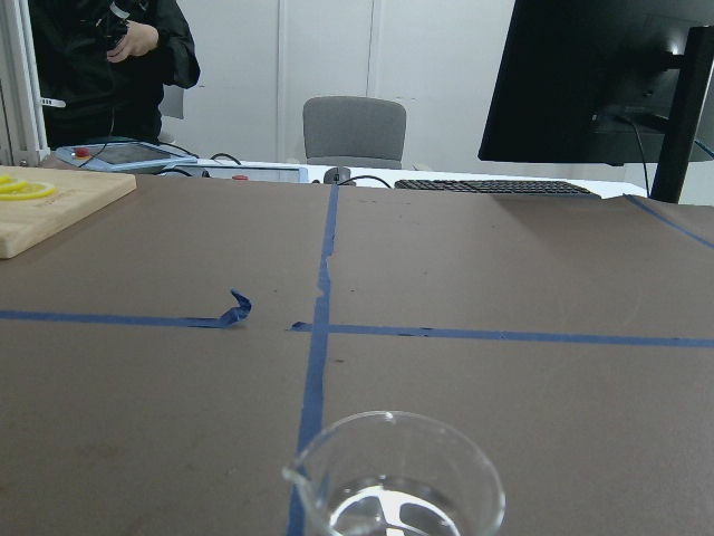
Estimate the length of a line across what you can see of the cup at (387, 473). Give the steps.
True span ~ 8.8 cm
Endpoints: (283, 473), (497, 473)
Apparent span = 497 - 283 = 214 px
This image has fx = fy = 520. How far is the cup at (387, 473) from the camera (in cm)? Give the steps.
Distance = focal length * true span / apparent span = 520 * 8.8 / 214 = 21.4 cm
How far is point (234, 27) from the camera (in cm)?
233.9
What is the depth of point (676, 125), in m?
0.74
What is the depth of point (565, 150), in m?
0.79
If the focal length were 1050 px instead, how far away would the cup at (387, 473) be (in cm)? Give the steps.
Distance = focal length * true span / apparent span = 1050 * 8.8 / 214 = 43.2 cm
